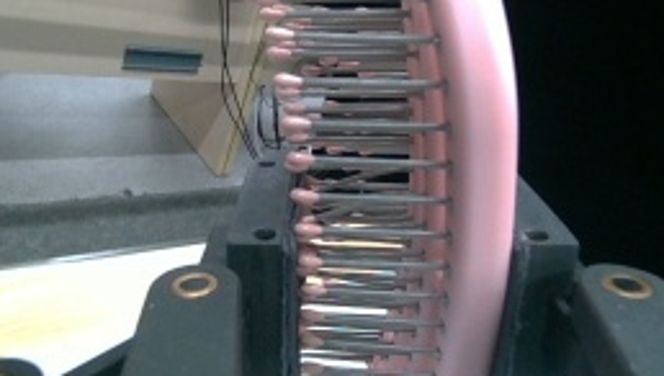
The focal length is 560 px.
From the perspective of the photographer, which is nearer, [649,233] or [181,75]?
[649,233]

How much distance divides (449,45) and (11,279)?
0.433 m

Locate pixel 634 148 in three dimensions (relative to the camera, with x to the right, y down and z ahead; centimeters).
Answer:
(61.5, -8.2, 114.6)

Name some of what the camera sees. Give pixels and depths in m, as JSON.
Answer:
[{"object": "pink hairbrush", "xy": [441, 114], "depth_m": 0.080}]

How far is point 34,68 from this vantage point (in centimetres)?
127.9

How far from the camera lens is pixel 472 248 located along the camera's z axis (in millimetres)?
81

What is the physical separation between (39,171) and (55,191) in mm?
96

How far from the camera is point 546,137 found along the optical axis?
1.324 m

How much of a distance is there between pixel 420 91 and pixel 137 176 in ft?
5.426

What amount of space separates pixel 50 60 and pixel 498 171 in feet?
4.658

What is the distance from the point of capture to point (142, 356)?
0.203 feet

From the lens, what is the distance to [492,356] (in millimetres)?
88

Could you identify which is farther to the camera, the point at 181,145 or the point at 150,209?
the point at 181,145

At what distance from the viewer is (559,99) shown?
128.2cm

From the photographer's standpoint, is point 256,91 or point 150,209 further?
point 256,91

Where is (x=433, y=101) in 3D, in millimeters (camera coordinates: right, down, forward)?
(15, -12, 81)

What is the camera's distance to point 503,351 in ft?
0.283

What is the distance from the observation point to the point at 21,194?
139.7 centimetres
